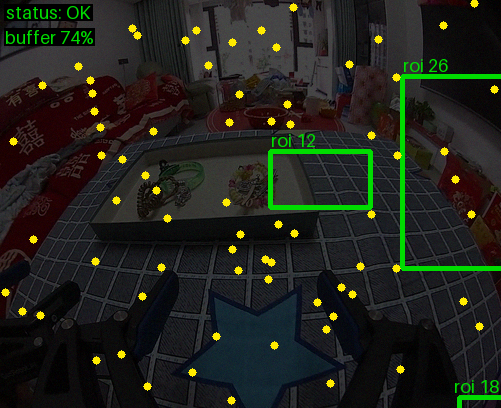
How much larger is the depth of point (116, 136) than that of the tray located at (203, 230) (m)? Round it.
0.83m
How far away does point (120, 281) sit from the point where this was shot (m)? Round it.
0.19m
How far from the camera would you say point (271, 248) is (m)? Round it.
0.22m
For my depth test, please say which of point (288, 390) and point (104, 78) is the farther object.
point (104, 78)
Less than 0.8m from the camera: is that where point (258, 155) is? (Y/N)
Y
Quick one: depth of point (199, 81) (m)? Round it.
2.65m
